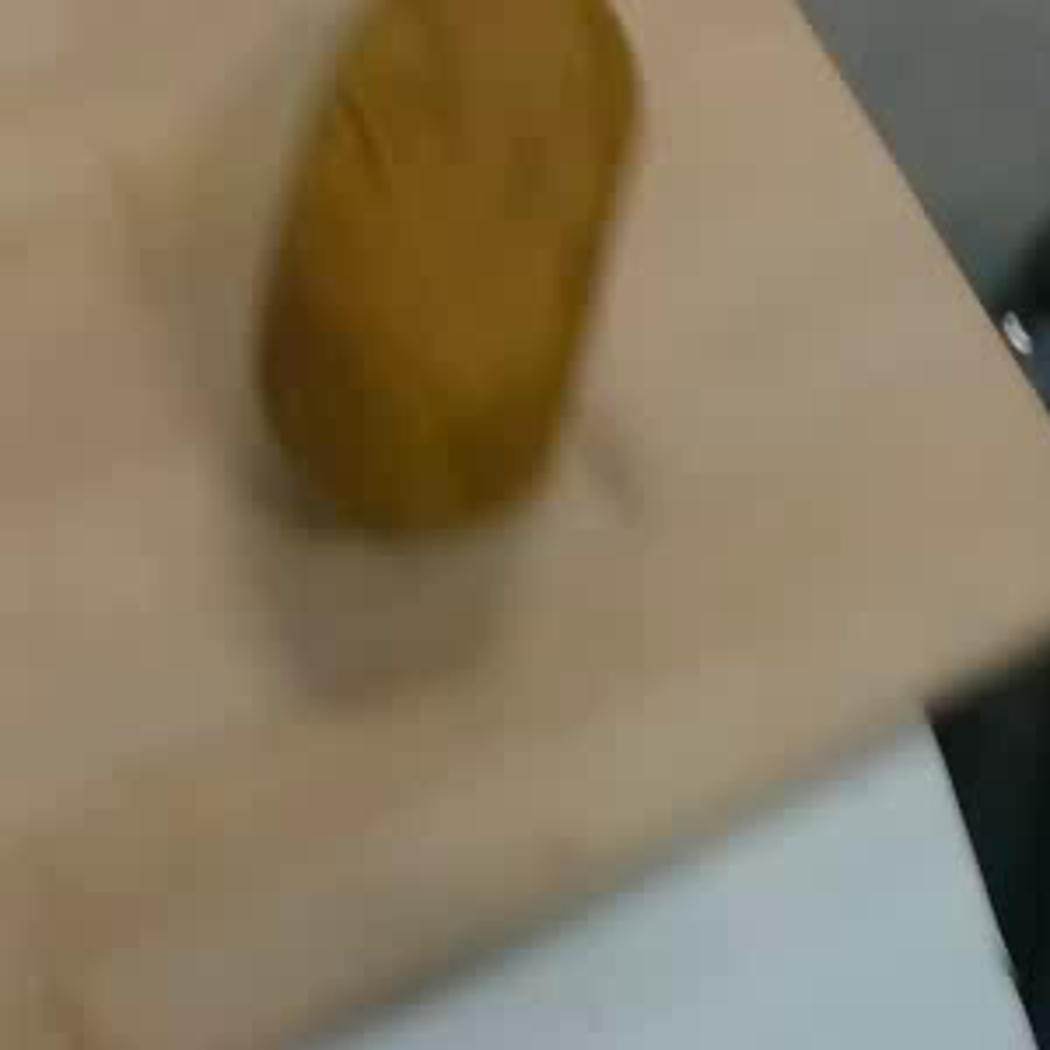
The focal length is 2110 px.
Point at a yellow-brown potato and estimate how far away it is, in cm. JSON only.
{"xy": [446, 232], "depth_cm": 30.1}
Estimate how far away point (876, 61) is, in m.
1.028
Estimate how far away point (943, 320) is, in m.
0.366
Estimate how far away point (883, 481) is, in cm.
36.0
